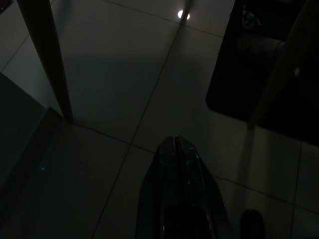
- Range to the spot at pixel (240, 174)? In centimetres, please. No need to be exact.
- approximately 71 cm
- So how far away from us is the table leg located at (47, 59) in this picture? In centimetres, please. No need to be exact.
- approximately 45 cm
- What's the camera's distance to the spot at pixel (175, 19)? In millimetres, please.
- approximately 950 mm
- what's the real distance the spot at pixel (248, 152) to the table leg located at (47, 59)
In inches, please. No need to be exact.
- approximately 28 in
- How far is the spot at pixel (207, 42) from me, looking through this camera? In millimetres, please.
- approximately 907 mm
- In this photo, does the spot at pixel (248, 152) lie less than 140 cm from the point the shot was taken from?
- yes
